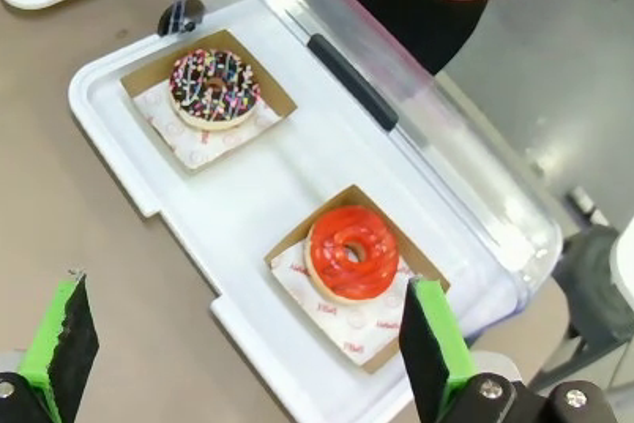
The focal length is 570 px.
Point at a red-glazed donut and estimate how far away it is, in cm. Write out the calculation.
Location: (352, 256)
Endpoints: (340, 209), (363, 301)
Size in the image = √((363 - 340)² + (301 - 209)²) = 95 px
Real size ≈ 9.0 cm
Depth = focal length × real size / size in the image = 570 × 9.0 / 95 = 54.0 cm
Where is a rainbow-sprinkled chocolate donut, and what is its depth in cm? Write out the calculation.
Location: (215, 90)
Endpoints: (169, 89), (259, 89)
Size in the image = 259 - 169 = 90 px
Real size ≈ 9.4 cm
Depth = focal length × real size / size in the image = 570 × 9.4 / 90 = 59.5 cm
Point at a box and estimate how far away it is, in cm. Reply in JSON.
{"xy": [352, 194], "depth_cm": 55.6}
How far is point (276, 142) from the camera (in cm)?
60.4
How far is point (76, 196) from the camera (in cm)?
54.0
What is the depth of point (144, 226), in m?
0.54
